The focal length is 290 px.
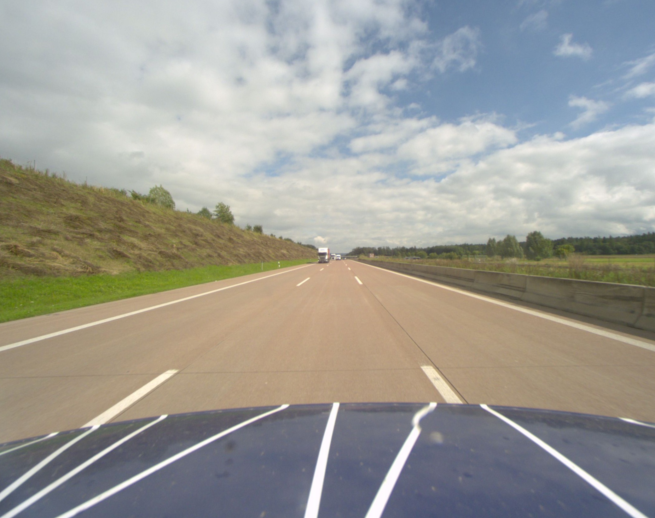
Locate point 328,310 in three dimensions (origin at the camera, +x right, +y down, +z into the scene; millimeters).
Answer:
(61, 1594, 8909)

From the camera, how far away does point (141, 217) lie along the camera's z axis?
33.0 metres

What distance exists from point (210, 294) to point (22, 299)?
704 cm

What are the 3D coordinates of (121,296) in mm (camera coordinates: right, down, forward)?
(-9775, 1779, 14026)

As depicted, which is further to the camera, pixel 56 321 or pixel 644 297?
pixel 56 321

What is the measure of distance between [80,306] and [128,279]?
8.47 metres

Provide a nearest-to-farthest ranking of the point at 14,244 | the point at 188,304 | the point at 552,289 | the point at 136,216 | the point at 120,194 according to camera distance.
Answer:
the point at 552,289, the point at 188,304, the point at 14,244, the point at 136,216, the point at 120,194

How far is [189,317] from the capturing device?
28.2ft

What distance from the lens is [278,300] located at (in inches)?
445

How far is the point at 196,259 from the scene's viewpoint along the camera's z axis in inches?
1224

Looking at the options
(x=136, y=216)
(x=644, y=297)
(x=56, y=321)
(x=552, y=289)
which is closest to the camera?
(x=644, y=297)

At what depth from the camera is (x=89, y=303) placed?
1236cm

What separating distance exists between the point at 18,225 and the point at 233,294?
14220 mm

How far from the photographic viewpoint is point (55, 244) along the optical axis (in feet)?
58.3

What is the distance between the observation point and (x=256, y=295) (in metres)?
13.3

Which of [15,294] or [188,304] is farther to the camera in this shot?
[15,294]

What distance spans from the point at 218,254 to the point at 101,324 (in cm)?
3138

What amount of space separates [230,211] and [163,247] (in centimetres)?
5301

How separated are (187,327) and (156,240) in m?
25.2

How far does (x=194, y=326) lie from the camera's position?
7.38 meters

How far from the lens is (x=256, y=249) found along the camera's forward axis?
60407mm

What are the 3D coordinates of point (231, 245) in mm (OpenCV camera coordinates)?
(-16019, -2187, 48923)

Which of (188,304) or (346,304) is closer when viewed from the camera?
(346,304)
